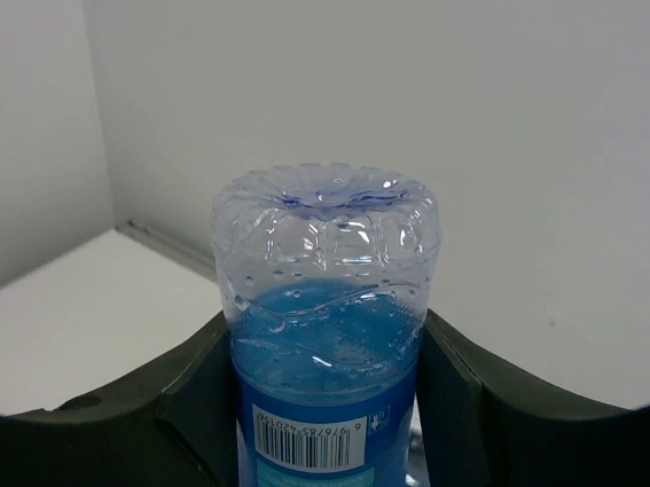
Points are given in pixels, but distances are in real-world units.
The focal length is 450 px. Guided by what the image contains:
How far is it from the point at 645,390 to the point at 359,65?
49.8 cm

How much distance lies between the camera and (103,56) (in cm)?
71.9

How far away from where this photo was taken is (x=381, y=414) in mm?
109

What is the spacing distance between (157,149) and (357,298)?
2.350ft

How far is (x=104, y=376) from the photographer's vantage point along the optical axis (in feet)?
1.781

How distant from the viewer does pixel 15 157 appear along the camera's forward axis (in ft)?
2.289

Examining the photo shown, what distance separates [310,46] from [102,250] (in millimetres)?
459

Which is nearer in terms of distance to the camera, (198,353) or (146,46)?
(198,353)

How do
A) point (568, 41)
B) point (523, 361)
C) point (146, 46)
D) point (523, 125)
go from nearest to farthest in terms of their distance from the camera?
1. point (568, 41)
2. point (523, 125)
3. point (523, 361)
4. point (146, 46)

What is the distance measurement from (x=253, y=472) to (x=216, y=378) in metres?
0.031

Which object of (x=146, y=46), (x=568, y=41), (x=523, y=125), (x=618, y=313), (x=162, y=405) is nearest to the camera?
(x=162, y=405)

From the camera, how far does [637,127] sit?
40.2cm

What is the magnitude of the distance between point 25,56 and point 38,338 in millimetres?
402

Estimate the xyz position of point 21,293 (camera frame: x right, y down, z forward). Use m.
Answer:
(-0.421, 0.070, 0.628)

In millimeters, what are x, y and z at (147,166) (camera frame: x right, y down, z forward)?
(-304, -131, 780)

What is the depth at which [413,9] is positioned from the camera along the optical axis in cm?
45.8

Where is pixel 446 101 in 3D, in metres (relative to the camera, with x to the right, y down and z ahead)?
(0.129, -0.151, 0.479)

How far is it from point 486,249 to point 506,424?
0.491m

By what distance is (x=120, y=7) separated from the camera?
65.6 centimetres

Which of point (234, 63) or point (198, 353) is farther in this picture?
point (234, 63)

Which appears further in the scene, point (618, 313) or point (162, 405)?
point (618, 313)

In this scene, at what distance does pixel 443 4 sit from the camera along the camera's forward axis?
0.442 metres

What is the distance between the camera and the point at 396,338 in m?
0.111
